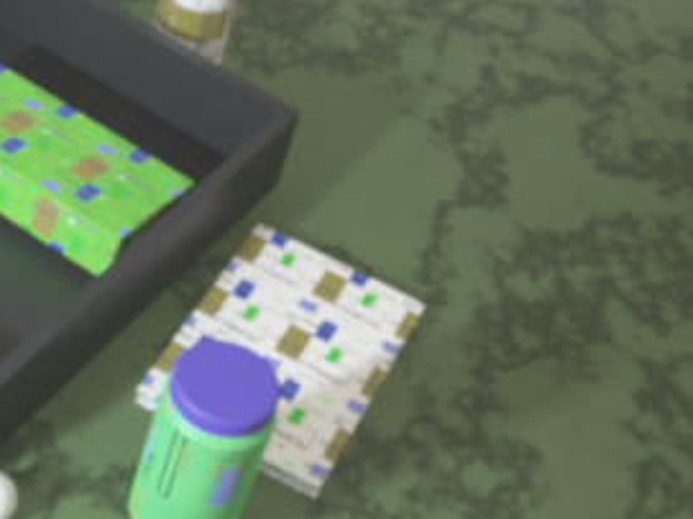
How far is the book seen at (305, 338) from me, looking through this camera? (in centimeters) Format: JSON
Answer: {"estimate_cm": 108}
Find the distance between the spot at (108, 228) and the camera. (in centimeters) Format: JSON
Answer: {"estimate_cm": 104}
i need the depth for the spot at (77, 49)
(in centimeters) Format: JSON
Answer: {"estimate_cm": 121}
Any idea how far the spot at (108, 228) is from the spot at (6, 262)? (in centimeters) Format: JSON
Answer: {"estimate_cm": 8}
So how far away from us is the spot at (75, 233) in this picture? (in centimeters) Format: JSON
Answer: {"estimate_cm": 106}
